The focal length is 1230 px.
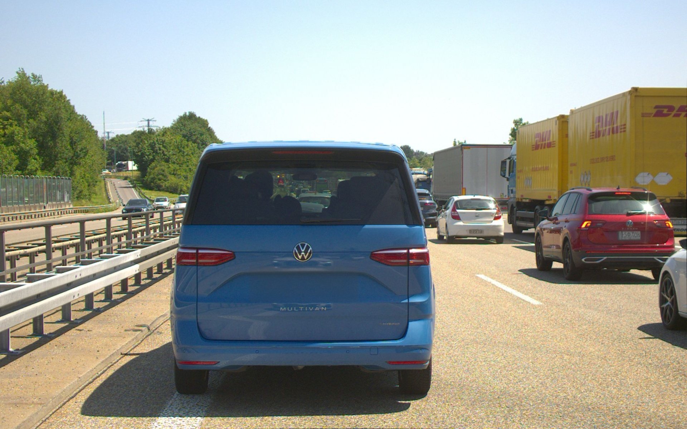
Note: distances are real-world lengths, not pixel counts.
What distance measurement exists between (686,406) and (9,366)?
533 centimetres

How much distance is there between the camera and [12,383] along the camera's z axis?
916 cm

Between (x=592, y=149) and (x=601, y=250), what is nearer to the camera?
(x=601, y=250)

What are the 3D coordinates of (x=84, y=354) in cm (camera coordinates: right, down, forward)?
(-227, 127, 1084)

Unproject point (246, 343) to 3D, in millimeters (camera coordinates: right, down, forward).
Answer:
(-645, 907, 8382)

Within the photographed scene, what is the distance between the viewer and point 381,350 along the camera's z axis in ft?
27.2

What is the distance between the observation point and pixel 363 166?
8514 mm

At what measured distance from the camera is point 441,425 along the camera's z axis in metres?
8.00

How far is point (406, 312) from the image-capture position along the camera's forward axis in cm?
843

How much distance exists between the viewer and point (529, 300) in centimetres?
1763

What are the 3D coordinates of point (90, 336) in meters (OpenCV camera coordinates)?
(-2.50, 1.25, 12.23)

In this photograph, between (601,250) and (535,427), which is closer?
(535,427)

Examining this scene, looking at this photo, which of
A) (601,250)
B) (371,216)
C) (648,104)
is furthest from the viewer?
(648,104)

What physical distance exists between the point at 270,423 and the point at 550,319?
742 cm

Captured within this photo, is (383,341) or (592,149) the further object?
(592,149)

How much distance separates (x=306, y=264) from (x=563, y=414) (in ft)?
6.62

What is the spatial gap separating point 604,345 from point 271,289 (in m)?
5.22

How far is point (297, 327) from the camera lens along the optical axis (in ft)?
27.5

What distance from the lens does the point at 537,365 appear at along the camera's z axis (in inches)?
428

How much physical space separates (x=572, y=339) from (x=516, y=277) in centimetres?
935

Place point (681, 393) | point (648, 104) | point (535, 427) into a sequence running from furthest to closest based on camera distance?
point (648, 104) > point (681, 393) > point (535, 427)

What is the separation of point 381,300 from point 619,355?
3938 millimetres

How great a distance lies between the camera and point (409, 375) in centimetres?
854
